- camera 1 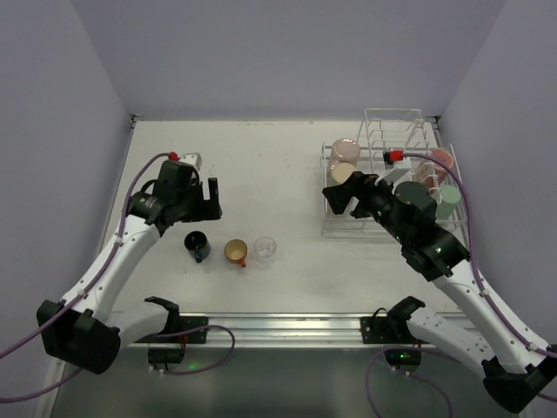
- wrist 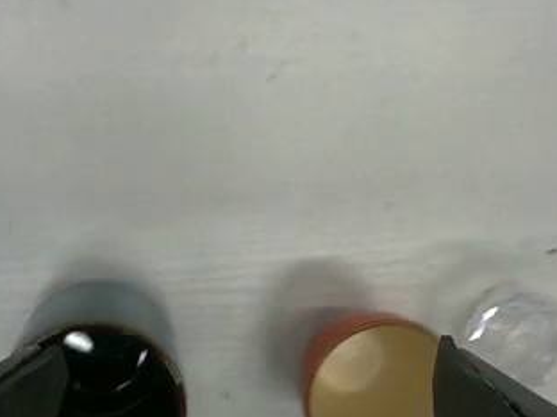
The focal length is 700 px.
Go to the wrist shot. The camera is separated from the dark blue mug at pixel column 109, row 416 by 247 mm.
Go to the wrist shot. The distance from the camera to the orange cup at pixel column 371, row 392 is 277 mm.
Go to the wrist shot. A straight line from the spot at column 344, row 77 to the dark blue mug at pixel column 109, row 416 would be 169 mm long.
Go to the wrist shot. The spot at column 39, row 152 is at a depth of 286 mm.
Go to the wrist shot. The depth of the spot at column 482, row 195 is 325 mm.
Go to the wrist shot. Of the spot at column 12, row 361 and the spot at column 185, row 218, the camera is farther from the spot at column 185, row 218.
